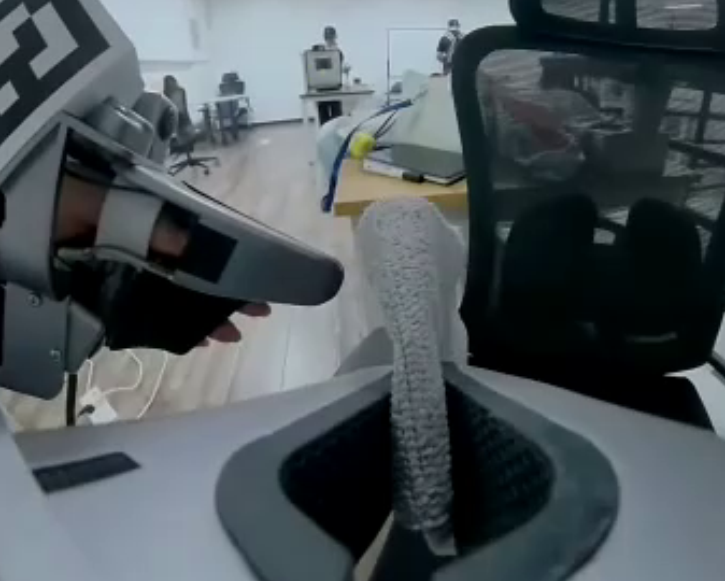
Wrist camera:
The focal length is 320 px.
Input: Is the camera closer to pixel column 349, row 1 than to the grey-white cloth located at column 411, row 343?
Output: No.
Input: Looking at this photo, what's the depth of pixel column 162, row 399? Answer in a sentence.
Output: From where the picture was taken, pixel column 162, row 399 is about 115.6 centimetres away.
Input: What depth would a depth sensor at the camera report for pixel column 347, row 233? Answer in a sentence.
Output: The camera depth at pixel column 347, row 233 is 200.8 centimetres.
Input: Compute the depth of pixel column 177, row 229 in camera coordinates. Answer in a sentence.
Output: Pixel column 177, row 229 sits 11.6 centimetres from the camera.
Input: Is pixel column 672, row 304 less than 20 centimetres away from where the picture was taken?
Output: No.
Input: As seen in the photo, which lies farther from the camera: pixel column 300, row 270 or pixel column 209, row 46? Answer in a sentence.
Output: Of the two, pixel column 300, row 270 and pixel column 209, row 46, the farther is pixel column 209, row 46.
